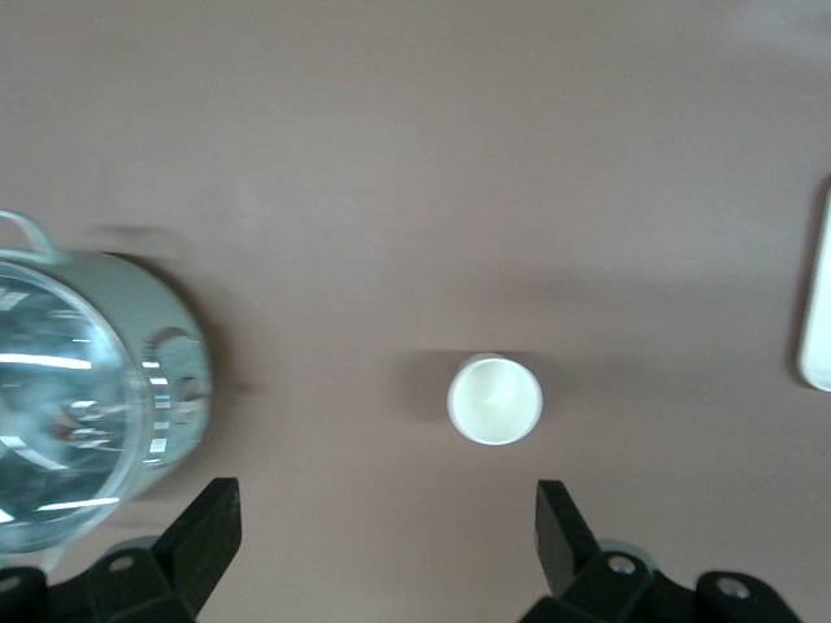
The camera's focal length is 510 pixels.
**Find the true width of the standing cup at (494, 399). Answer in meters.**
0.081 m

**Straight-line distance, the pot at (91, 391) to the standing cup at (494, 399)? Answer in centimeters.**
Straight line: 37.8 cm.

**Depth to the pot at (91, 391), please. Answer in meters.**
Roughly 0.472 m from the viewpoint.

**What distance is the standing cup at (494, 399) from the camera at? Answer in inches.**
It's about 17.9 in away.

